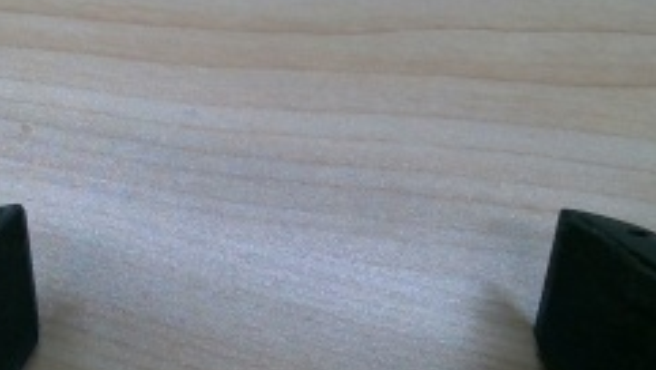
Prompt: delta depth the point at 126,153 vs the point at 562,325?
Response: roughly 21 millimeters

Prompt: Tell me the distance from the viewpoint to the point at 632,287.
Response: roughly 78 millimeters

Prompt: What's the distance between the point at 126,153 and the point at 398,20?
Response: roughly 68 millimeters

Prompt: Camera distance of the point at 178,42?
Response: roughly 127 millimeters

